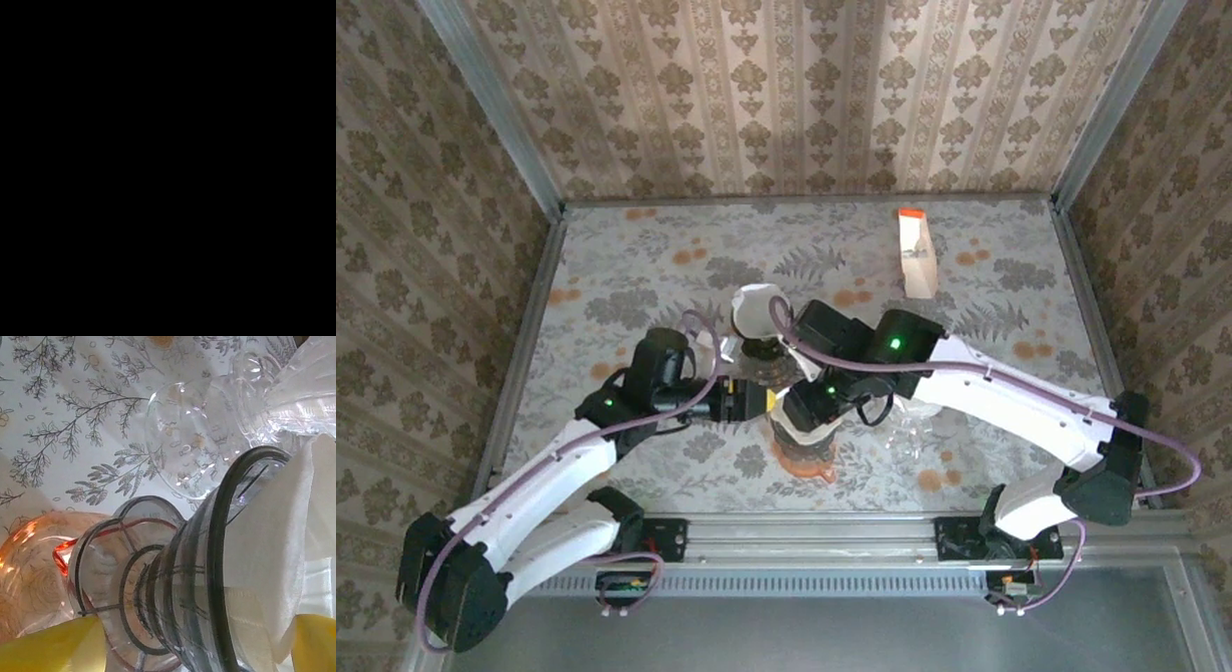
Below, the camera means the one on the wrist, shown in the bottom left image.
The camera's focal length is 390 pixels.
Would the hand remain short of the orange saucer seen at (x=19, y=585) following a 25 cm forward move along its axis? no
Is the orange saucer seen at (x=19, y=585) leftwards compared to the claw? yes
